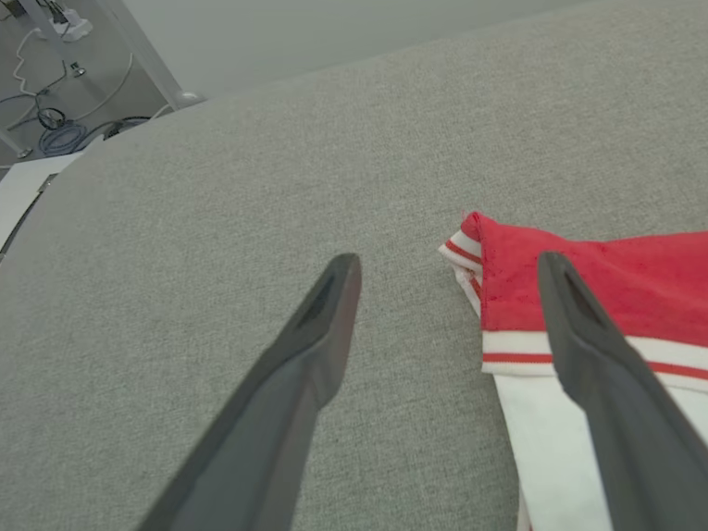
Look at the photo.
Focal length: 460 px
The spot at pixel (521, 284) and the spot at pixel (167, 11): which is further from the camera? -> the spot at pixel (167, 11)
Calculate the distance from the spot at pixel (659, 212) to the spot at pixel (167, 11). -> around 23.9 inches
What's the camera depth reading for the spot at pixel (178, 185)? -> around 13.4 inches
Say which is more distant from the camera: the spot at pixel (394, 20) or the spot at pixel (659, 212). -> the spot at pixel (394, 20)
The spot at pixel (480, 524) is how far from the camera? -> around 6.7 inches
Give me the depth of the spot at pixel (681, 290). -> around 6.7 inches
